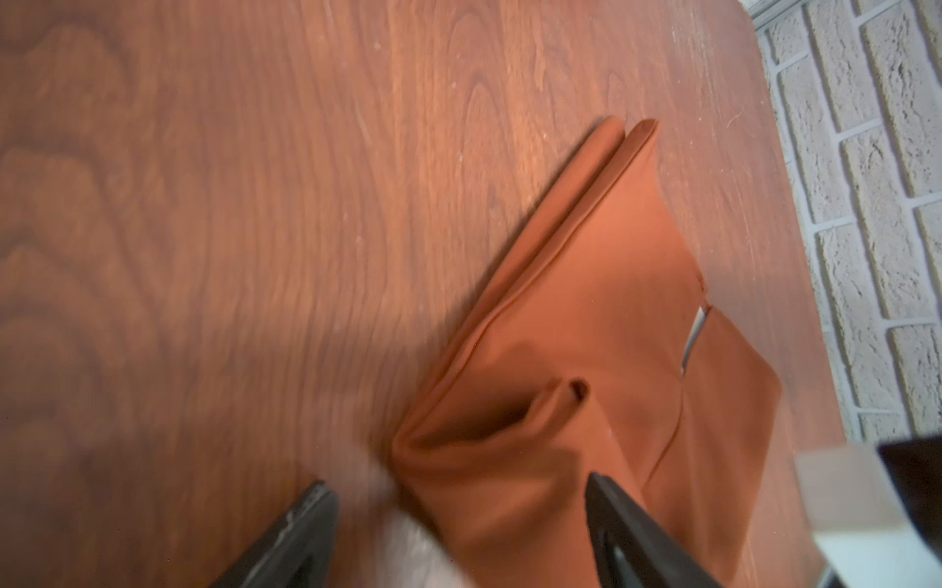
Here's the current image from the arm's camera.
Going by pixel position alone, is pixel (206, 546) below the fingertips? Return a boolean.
true
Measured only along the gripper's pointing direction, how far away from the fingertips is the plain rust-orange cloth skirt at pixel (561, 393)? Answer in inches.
~1.6 in
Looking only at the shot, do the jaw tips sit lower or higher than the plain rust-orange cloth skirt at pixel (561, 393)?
lower
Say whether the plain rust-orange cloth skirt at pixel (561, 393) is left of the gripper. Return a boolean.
false
